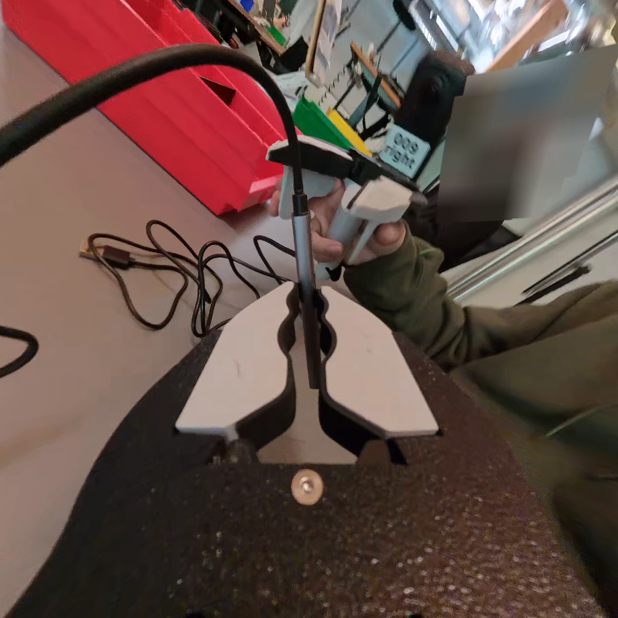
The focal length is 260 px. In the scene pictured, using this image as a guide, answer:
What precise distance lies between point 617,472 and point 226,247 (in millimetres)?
403

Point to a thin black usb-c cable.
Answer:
(173, 264)

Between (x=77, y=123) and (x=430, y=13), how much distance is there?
6.746 m

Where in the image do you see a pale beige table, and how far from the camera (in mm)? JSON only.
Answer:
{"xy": [67, 187], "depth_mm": 201}

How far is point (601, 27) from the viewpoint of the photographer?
213.3 centimetres

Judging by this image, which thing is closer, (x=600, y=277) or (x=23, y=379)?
(x=23, y=379)

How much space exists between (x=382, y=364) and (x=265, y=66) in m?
4.743

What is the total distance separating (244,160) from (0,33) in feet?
0.836

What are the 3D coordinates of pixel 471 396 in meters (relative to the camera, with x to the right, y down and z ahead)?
(0.199, 0.106, 0.317)

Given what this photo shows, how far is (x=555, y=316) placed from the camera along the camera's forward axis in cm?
33.4

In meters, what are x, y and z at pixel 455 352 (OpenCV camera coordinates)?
(0.207, 0.062, 0.366)

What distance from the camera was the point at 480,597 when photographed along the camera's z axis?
0.037 m

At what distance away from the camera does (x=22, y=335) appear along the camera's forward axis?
13.3 centimetres

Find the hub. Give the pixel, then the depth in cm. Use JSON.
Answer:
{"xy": [303, 245], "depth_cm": 11.9}

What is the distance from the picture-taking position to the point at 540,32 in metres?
2.635

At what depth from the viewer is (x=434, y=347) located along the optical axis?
365 millimetres

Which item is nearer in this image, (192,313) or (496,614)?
(496,614)

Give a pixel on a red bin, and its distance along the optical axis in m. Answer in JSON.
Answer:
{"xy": [167, 100], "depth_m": 0.248}

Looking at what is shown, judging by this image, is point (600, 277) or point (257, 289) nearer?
point (257, 289)

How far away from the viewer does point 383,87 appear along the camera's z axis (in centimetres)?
222.2

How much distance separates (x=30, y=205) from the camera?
175mm
